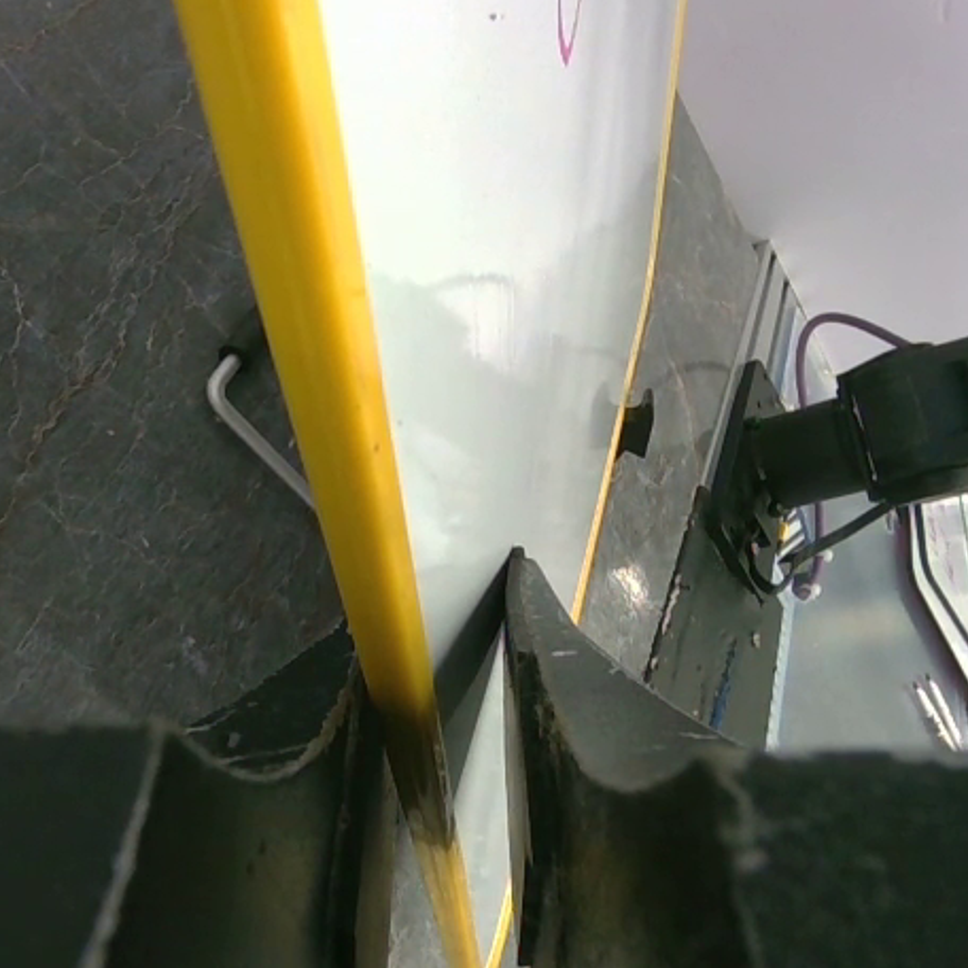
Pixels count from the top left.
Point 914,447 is 0.108 m above the table.
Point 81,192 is 0.000 m above the table.
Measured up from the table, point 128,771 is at 0.160 m.
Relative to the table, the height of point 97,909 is 0.161 m.
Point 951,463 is 0.123 m above the table.
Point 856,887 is 0.181 m above the table.
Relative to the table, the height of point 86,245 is 0.000 m.
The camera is 0.192 m above the table.
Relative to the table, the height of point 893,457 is 0.096 m.
